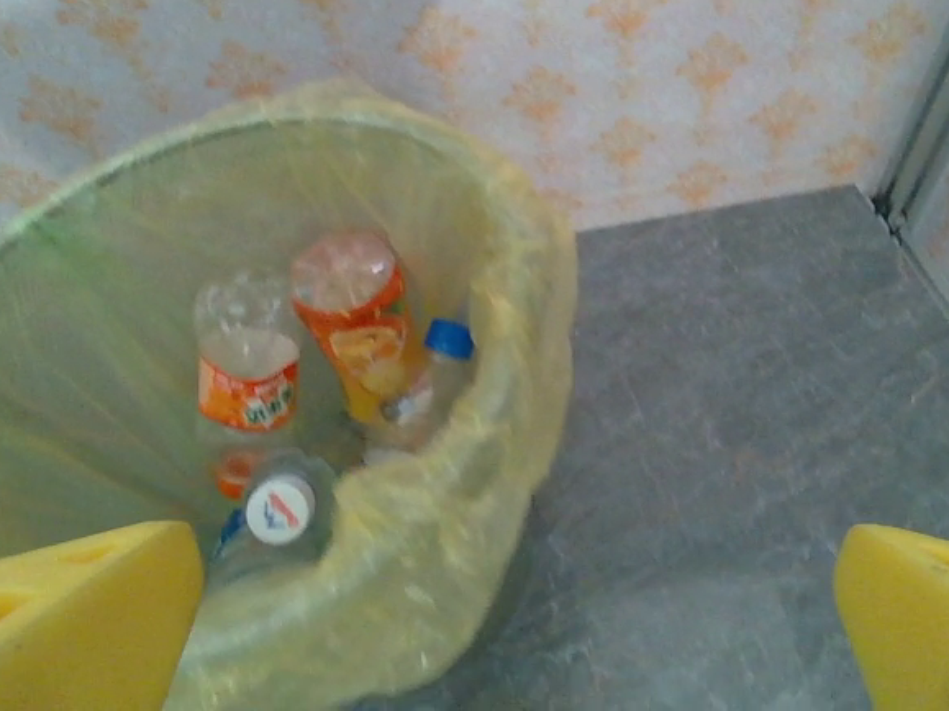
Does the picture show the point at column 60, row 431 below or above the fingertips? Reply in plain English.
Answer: The point at column 60, row 431 appears above the fingertips in the picture.
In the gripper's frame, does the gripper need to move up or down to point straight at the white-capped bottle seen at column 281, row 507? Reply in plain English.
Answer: Shift down.
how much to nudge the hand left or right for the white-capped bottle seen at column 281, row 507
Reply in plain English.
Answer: Estimate: 122 millimeters left.
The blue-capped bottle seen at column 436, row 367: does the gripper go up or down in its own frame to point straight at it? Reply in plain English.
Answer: It's down.
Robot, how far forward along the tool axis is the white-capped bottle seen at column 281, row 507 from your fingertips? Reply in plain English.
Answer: That'd be 183 millimeters.
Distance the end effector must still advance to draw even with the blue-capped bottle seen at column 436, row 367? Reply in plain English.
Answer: Looks like 268 millimeters.
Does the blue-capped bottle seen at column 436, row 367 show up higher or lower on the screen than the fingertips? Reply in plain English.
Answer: In the camera image, the blue-capped bottle seen at column 436, row 367 appears higher than the fingertips.
